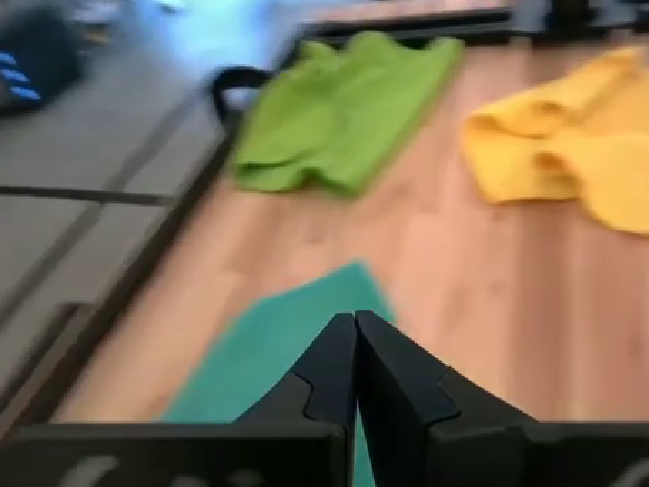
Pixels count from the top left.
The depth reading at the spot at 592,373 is 29.2 centimeters.
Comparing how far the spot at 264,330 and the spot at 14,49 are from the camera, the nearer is the spot at 264,330.
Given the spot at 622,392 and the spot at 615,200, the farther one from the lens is the spot at 615,200.
